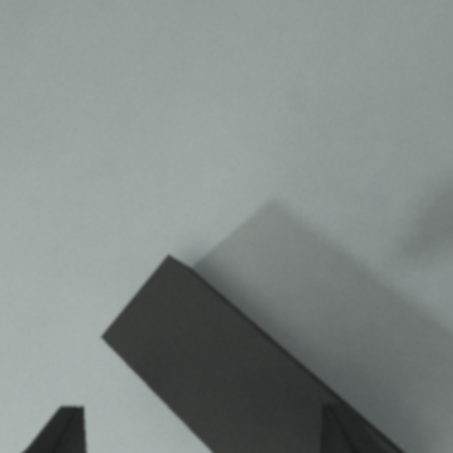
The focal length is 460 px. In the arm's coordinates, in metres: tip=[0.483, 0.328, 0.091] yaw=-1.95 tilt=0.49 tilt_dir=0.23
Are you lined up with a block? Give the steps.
Block: pixel (239, 395)
Where the gripper would land: (231, 420)
Error right in the picture ≈ 0.003 m
Error up in the picture ≈ 0.009 m
Picture right, in the arm's axes = (cos(yaw), sin(yaw)) = (cos(-1.95), sin(-1.95)) = (-0.370, -0.929)
Picture up, in the arm's axes = (-sin(yaw), cos(yaw)) = (0.929, -0.370)
Move = error right × picture right + error up × picture up = 0.003 × (-0.370, -0.929) + 0.009 × (0.929, -0.370) = (0.007, -0.006) m
Goal = tip + move = (0.483, 0.328) + (0.007, -0.006) = (0.490, 0.322) m
Distance to move = √(0.007² + (-0.006)²) = 0.009 m
Lined up (within 0.02 m)? 0.009 < 0.02, so yes
